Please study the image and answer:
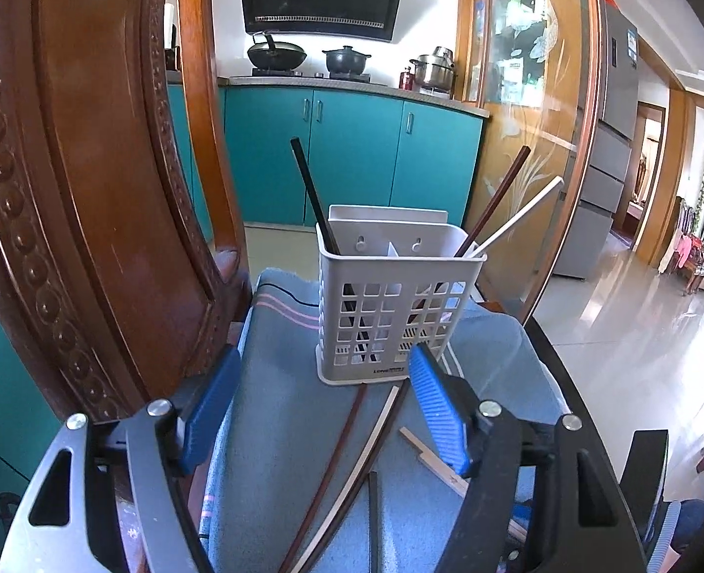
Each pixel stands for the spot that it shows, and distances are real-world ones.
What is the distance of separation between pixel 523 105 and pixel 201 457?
1.463 metres

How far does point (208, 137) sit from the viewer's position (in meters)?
0.256

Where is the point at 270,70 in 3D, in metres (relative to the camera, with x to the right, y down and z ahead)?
(-0.400, -1.125, 1.259)

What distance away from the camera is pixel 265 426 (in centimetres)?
24.6

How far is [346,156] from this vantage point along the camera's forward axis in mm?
1375

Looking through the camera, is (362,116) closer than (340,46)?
Yes

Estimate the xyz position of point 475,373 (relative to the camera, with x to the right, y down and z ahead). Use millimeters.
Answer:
(148, 103, 331)

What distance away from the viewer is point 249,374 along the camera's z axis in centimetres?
28.2

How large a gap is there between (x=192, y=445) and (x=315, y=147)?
1464 millimetres

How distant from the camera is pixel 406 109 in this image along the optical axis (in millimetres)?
1254

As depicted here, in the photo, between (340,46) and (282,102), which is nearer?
(282,102)

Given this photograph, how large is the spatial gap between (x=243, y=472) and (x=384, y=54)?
2072 mm

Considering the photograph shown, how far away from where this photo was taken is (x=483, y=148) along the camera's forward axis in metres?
1.383

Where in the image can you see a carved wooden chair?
(64,175)

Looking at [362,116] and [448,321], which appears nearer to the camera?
[448,321]

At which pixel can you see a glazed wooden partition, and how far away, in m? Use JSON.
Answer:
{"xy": [533, 101], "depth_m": 0.905}

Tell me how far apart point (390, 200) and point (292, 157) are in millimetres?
539

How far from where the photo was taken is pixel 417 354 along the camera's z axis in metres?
0.114

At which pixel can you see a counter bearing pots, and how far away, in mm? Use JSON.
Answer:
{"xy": [346, 59], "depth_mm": 1280}

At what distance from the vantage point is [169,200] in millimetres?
189
